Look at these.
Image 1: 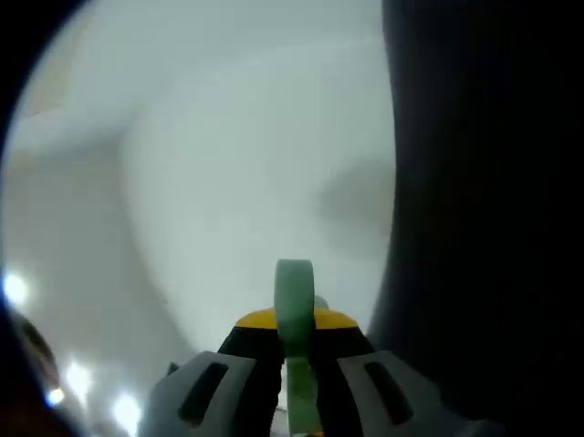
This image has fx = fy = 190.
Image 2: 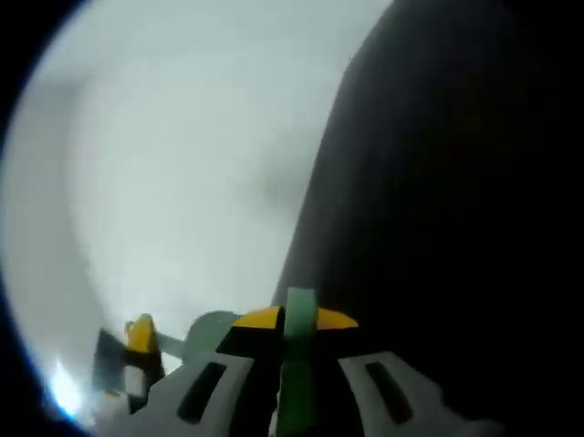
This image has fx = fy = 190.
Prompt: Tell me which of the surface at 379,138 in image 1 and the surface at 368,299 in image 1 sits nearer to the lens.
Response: Measured from the camera, the closer of the surface at 379,138 in image 1 and the surface at 368,299 in image 1 is the surface at 379,138 in image 1.

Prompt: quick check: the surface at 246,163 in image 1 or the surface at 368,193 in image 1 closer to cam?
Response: Weighing the surface at 246,163 in image 1 against the surface at 368,193 in image 1 for camera distance, the nearer is the surface at 368,193 in image 1.

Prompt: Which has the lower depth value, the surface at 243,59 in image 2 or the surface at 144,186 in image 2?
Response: Measured from the camera, the closer of the surface at 243,59 in image 2 and the surface at 144,186 in image 2 is the surface at 243,59 in image 2.

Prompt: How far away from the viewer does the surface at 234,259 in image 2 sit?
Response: Measured from the camera, the surface at 234,259 in image 2 is 77.0cm away.

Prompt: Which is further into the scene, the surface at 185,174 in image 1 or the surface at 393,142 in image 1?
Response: Of the surface at 185,174 in image 1 and the surface at 393,142 in image 1, the one with the larger depth is the surface at 185,174 in image 1.

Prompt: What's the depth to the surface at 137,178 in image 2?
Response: The distance between the lens and the surface at 137,178 in image 2 is 62.0cm.

